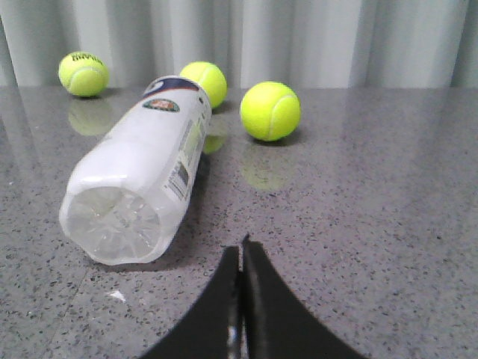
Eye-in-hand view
State the distance between the gripper fingertips and the can.
(1) 11.3 cm
(2) 6.7 cm
Answer: (1) 11.3 cm
